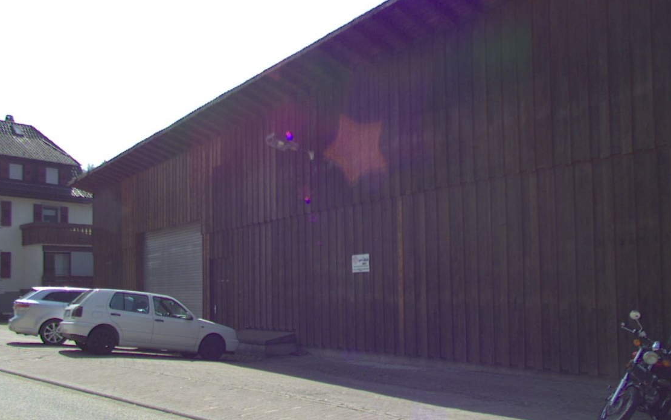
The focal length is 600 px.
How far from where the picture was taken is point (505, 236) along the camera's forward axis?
1064 centimetres

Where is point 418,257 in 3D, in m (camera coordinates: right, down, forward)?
(1.68, 0.95, 12.23)

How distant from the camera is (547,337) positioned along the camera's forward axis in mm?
9801

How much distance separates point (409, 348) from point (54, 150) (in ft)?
116

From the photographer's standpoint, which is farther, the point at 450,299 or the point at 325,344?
the point at 325,344

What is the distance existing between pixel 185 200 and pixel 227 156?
328cm

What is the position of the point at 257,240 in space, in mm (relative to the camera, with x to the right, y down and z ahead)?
(-2226, 857, 17148)

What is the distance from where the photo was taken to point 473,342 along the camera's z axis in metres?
11.0

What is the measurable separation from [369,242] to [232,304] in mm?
6461

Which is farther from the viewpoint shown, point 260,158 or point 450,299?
point 260,158

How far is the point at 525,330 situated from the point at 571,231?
70.6 inches

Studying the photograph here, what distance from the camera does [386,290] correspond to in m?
12.9

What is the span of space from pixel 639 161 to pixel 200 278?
15068 mm

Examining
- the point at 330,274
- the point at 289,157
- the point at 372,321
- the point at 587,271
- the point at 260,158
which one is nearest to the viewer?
the point at 587,271

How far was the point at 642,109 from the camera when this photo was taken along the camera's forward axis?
29.4ft

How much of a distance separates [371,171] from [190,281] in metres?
10.3

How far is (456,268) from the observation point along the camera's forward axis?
11.5 meters

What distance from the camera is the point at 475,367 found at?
36.3ft

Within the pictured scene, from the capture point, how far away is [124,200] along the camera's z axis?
2604cm

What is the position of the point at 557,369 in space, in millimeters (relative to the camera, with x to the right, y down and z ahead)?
(3645, 2550, 9806)

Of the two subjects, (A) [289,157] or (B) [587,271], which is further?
(A) [289,157]

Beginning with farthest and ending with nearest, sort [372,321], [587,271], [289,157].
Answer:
1. [289,157]
2. [372,321]
3. [587,271]

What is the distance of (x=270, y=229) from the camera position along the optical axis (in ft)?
54.6
